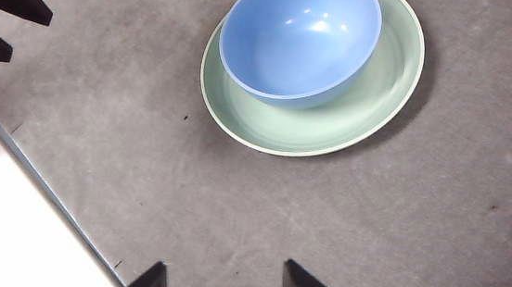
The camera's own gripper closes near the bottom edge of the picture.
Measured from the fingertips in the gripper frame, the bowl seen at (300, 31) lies 7.5 cm to the right, 5.4 cm up and 32.3 cm forward.
